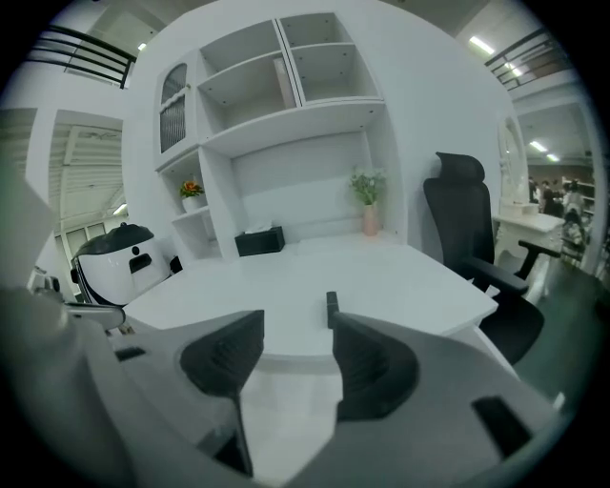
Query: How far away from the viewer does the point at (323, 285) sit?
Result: about 32.5 cm
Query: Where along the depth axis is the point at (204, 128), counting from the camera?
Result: about 43.4 cm
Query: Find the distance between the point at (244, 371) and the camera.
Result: about 6.6 cm
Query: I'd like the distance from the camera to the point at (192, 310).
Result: about 28.6 cm
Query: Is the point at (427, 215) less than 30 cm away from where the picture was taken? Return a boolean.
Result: false
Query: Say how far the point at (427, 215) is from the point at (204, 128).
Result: about 116.4 cm
